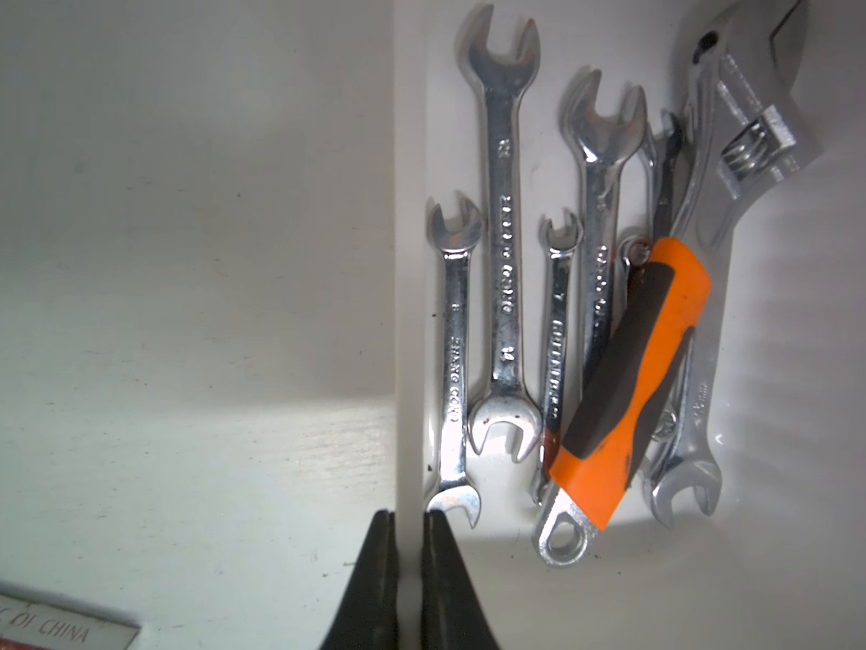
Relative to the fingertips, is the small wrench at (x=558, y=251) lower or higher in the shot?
In the shot, the small wrench at (x=558, y=251) appears higher than the fingertips.
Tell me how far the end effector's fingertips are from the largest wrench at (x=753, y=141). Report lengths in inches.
The fingertips are 6.8 in from the largest wrench at (x=753, y=141).
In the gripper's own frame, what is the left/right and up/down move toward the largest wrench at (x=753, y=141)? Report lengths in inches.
The alignment correction needed for the largest wrench at (x=753, y=141) in gripper coordinates is 4.9 in to the right and 3.3 in up.
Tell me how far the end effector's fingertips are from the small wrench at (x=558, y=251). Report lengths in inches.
The fingertips are 4.1 in from the small wrench at (x=558, y=251).
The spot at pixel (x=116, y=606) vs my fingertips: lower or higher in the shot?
The spot at pixel (x=116, y=606) is lower in the shot.
